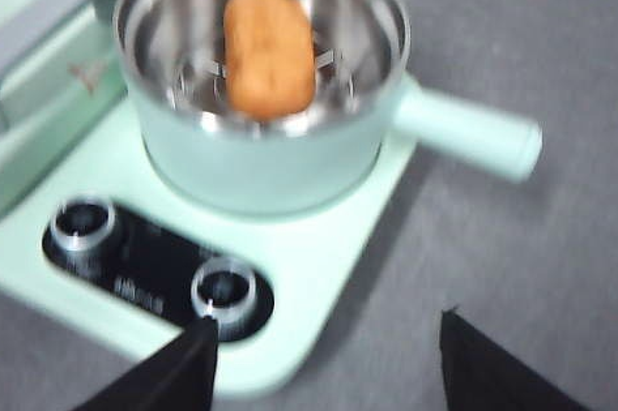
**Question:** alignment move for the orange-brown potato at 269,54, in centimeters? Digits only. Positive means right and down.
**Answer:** (-3.2, -2.7)

